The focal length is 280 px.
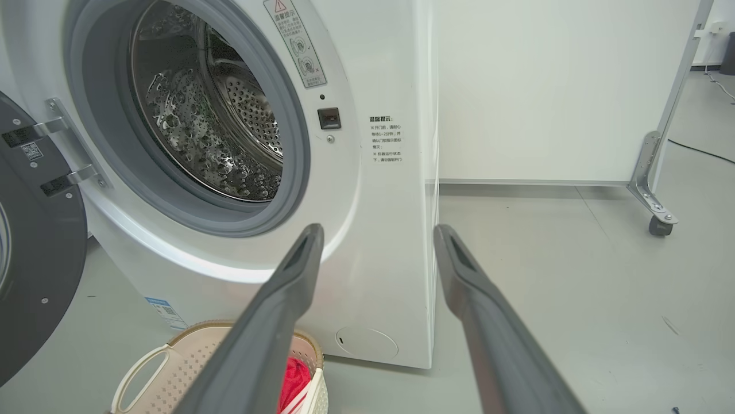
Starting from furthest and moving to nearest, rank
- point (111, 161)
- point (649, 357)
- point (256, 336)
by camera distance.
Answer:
point (649, 357) → point (111, 161) → point (256, 336)

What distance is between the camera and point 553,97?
0.70 meters

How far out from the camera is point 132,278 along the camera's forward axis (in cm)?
51.7

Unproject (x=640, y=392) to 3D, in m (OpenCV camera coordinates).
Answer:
(0.427, 0.288, 0.411)

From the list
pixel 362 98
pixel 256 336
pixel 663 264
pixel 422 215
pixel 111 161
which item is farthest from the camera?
pixel 663 264

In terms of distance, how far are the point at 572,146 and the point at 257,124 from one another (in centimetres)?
82.0

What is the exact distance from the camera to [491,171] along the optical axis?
0.87 metres

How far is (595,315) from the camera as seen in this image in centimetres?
53.1

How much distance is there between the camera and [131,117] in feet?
1.29

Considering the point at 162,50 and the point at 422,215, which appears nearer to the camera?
the point at 422,215

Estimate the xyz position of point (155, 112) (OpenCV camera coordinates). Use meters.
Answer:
(-0.337, -0.150, 0.452)

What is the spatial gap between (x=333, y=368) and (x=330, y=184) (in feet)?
1.23

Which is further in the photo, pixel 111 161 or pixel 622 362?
pixel 622 362

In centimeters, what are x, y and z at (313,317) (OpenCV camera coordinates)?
(-8.0, 17.4, 44.2)

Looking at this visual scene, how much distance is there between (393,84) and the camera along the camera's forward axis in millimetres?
224

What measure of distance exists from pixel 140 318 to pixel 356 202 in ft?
2.40

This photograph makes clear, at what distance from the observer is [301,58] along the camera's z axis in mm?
246

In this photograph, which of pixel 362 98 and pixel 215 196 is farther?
pixel 215 196

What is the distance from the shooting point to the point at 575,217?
78.7 centimetres

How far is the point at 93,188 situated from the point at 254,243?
256mm

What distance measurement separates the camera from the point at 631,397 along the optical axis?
40.8 cm

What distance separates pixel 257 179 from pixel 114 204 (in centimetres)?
26.1

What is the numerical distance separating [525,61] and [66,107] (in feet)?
2.81
